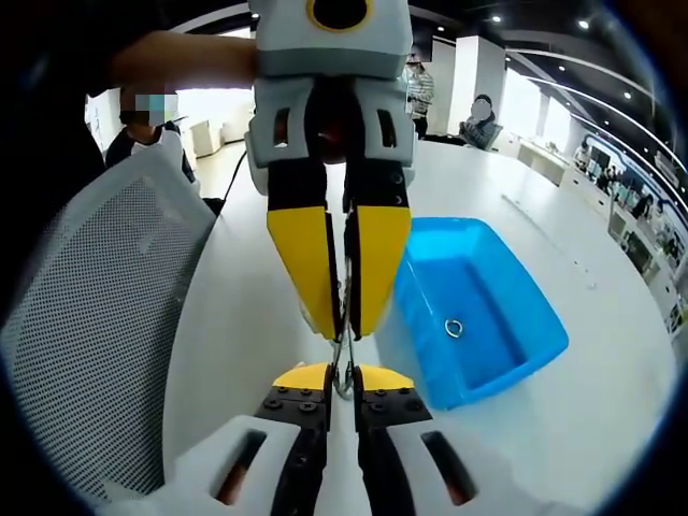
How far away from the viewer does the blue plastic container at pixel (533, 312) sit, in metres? 0.146 m.
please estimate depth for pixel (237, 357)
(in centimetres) 15.5 cm.
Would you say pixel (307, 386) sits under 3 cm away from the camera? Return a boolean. False
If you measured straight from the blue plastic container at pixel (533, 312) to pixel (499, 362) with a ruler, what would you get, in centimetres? 5.4 cm.
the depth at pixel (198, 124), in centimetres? 266.5 cm.
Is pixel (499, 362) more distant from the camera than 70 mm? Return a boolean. True
